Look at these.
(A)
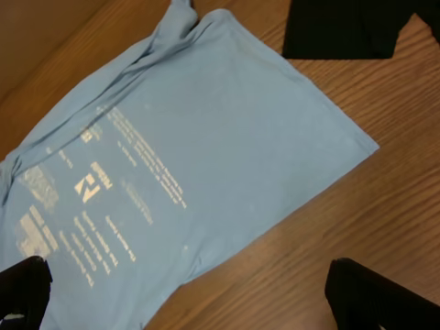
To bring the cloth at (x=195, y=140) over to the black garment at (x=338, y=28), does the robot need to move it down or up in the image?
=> up
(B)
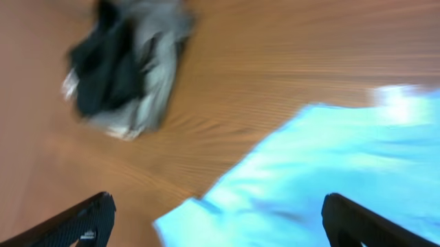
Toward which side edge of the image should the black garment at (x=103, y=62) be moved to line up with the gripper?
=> right
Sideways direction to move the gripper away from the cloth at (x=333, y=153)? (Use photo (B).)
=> left
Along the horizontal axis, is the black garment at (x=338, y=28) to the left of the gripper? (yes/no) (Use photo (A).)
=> no
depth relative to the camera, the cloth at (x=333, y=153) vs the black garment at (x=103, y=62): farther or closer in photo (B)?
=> closer
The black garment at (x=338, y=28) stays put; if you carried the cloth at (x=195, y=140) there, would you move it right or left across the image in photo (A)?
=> right
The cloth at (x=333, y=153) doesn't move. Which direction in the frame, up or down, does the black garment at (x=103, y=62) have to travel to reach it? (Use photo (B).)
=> down
